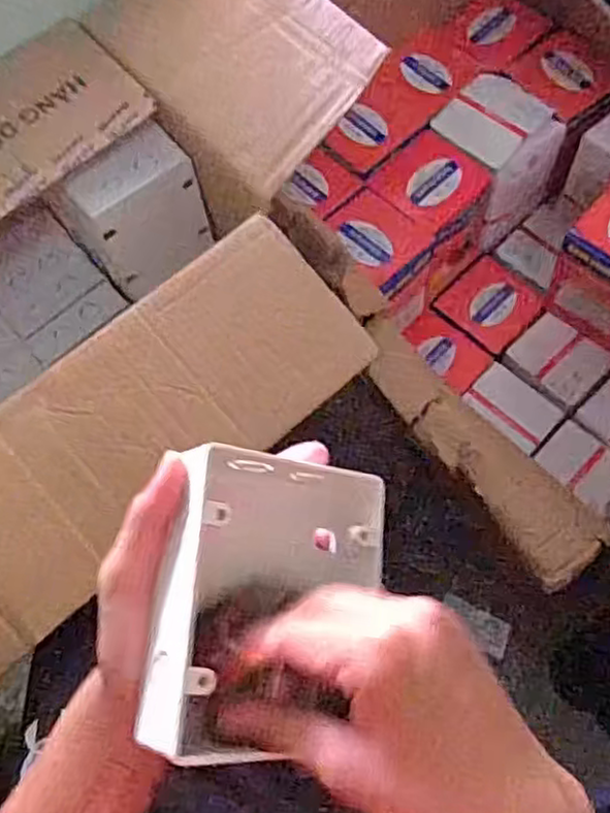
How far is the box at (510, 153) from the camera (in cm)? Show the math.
Opposite edges: (493, 74), (483, 250)
Real span: about 25.1 cm
Span in pixels = sqrt((493 - 483)^2 + (250 - 74)^2) = 176 px
Focal length: about 720 px
Depth = focal length * real span / span in pixels = 720 * 25.1 / 176 = 102.7 cm
